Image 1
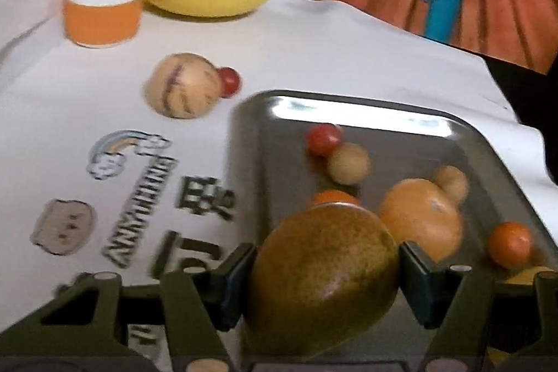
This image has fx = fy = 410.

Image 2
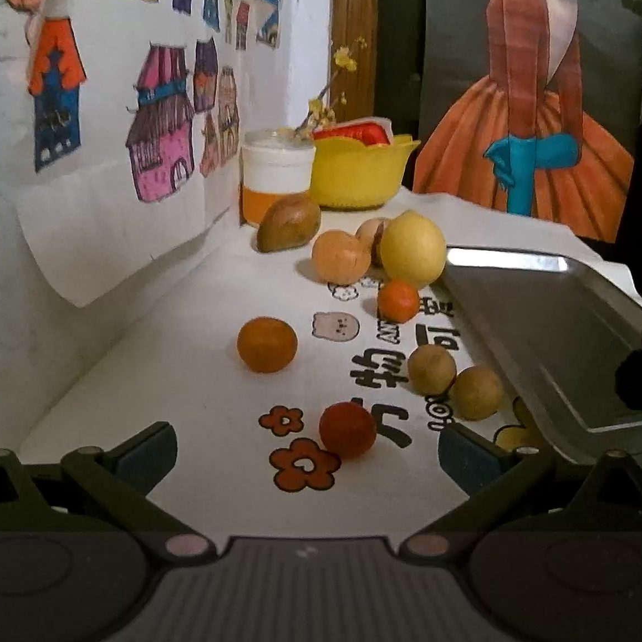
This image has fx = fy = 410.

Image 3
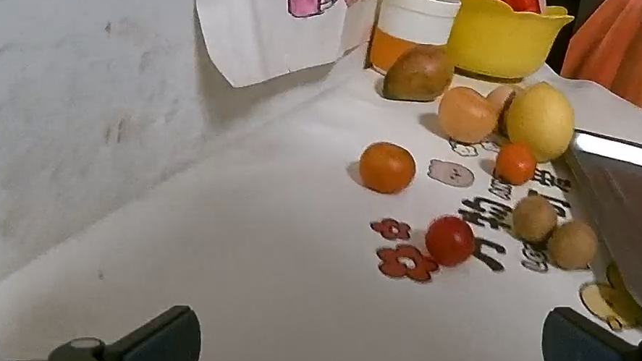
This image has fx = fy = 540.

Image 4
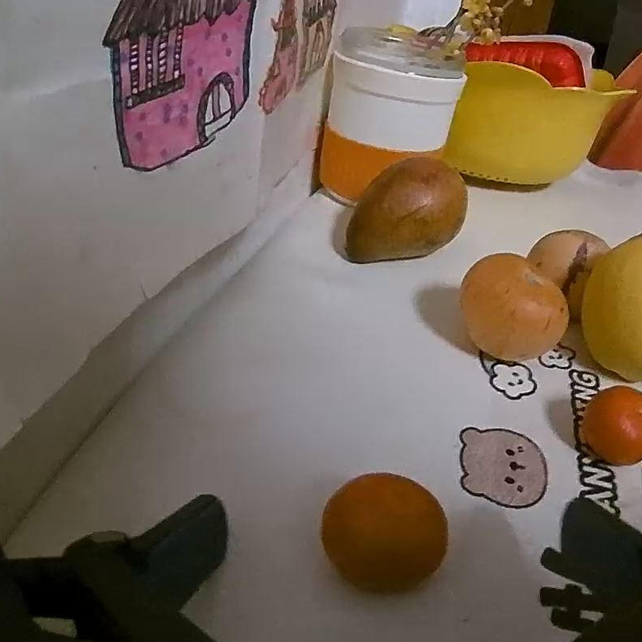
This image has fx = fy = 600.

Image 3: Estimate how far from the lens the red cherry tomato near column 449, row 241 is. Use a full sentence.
The z-distance from the camera to the red cherry tomato near column 449, row 241 is 25.8 centimetres.
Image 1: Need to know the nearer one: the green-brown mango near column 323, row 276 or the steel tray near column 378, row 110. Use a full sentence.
In the comparison between the green-brown mango near column 323, row 276 and the steel tray near column 378, row 110, the closer to the camera is the green-brown mango.
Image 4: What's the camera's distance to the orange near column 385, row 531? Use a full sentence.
The orange near column 385, row 531 sits 14.5 centimetres from the camera.
